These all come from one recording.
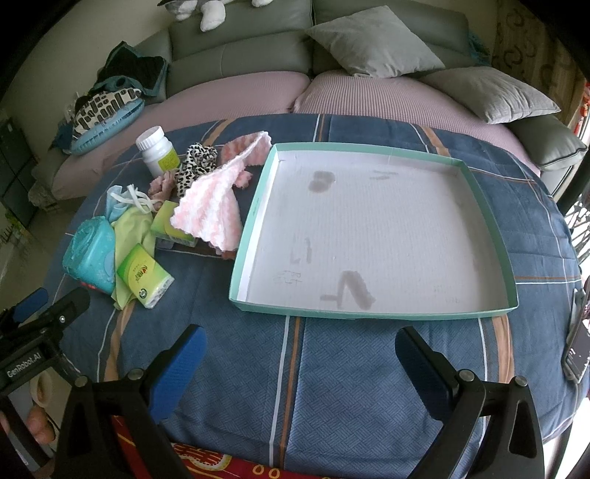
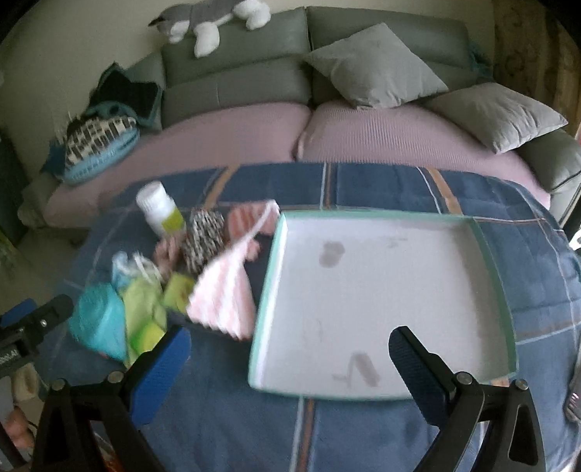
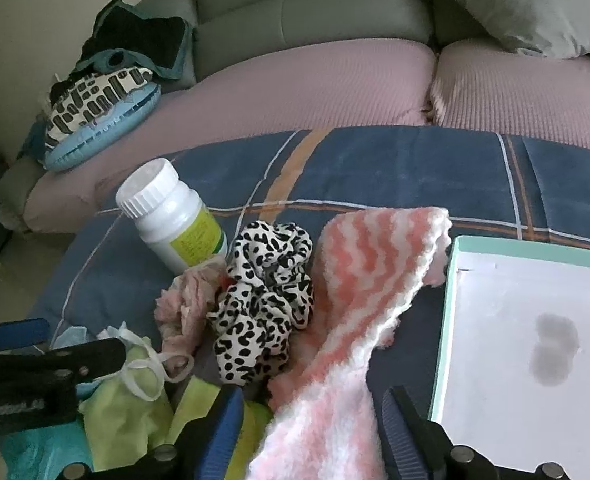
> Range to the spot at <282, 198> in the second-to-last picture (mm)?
404
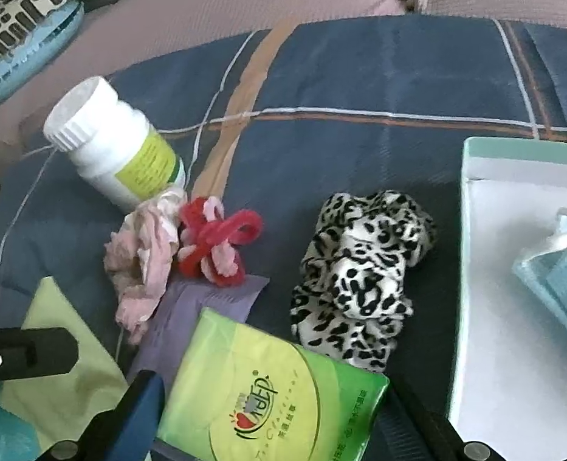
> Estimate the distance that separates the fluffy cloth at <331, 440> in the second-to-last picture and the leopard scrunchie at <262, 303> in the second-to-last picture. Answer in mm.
83
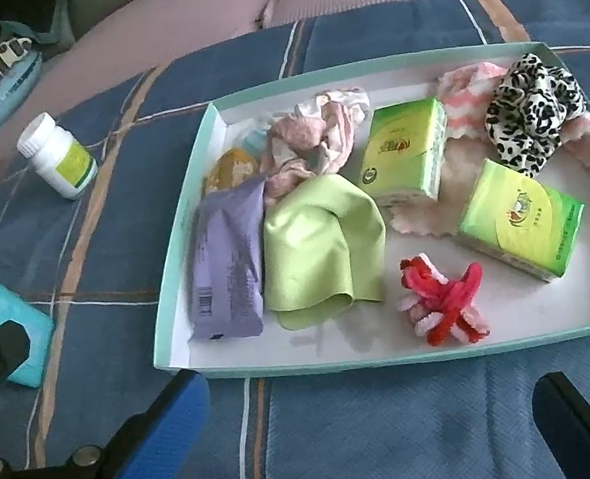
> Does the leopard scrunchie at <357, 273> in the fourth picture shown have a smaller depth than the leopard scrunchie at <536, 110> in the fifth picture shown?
Yes.
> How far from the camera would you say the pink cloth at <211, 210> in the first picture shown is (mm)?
209
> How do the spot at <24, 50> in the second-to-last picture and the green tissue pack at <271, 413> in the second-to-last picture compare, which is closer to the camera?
green tissue pack at <271, 413> in the second-to-last picture
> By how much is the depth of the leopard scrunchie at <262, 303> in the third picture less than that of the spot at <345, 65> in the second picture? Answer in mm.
497
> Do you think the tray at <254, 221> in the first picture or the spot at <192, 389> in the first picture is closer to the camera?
spot at <192, 389> in the first picture
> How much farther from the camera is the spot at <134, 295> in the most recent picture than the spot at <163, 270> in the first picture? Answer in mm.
71
